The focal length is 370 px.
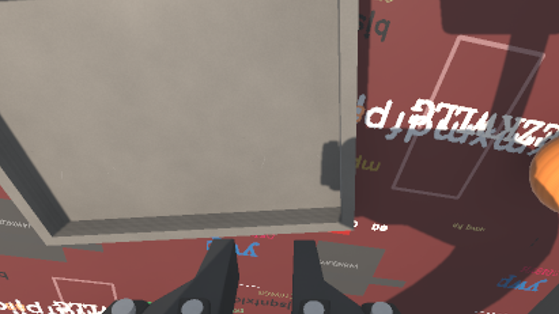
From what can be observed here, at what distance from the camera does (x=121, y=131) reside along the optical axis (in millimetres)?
197

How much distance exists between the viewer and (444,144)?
7.59 inches

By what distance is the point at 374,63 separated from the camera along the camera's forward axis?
171 mm

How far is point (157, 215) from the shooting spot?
0.230 m

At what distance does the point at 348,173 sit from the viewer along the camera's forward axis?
0.614ft

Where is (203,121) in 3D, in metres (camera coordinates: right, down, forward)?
(-0.038, -0.017, 0.191)

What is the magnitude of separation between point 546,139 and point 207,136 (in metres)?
0.180

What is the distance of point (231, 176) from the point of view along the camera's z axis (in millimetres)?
210

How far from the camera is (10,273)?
27.6cm

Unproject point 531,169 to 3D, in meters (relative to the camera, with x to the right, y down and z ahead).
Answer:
(0.131, 0.006, 0.180)

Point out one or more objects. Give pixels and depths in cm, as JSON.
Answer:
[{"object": "tray", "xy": [150, 89], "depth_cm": 18.3}]

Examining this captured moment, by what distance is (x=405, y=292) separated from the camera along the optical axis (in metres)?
0.268
